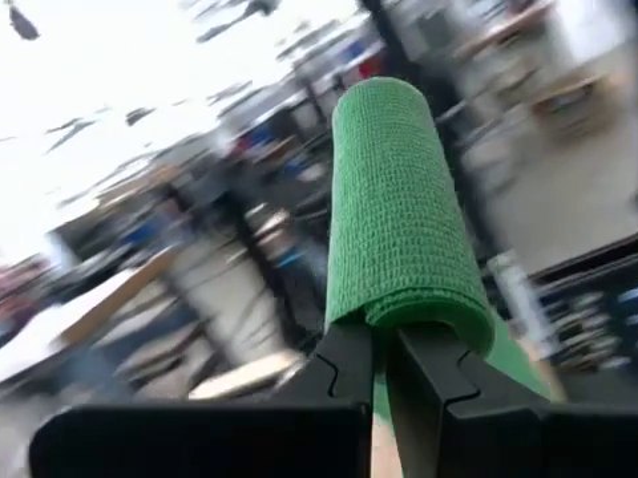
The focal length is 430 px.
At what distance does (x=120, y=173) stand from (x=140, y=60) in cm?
101.3

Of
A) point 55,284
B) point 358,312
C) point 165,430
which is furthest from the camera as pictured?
point 55,284

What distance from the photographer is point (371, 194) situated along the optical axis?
117 millimetres

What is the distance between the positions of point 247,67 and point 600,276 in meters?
3.774

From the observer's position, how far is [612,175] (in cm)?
261.9

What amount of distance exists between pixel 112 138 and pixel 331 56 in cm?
210.3

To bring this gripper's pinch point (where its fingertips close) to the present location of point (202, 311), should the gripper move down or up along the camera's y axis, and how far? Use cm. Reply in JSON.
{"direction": "down", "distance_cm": 34.3}

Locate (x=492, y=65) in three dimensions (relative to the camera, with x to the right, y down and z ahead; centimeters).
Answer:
(148.1, -147.9, 359.4)

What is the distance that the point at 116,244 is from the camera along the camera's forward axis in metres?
4.103

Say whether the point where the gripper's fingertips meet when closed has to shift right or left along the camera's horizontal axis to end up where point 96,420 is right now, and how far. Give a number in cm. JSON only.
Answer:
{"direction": "left", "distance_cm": 3.4}

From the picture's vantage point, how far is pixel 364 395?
59 mm

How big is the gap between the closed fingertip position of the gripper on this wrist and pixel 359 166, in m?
0.046

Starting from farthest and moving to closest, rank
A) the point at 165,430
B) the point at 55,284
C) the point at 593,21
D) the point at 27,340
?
the point at 55,284 → the point at 593,21 → the point at 27,340 → the point at 165,430

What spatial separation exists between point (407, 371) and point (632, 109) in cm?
415.3

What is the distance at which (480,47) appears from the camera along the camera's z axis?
3.550m

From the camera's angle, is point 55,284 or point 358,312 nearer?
point 358,312

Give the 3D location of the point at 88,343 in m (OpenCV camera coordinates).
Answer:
(-0.812, 0.369, 1.548)

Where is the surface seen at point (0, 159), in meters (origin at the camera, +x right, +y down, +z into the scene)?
(-2.742, -0.682, 3.824)

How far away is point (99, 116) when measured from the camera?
3901 millimetres

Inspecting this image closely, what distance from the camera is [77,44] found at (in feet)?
12.314

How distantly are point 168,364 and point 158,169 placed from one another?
249.6cm

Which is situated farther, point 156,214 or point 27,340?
point 156,214

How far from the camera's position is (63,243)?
13.199ft

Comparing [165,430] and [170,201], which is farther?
[170,201]

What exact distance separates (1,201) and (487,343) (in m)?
4.712

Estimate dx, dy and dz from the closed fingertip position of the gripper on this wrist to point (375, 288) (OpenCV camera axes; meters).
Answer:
(-0.003, -0.009, -0.015)

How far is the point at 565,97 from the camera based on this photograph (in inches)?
130.23
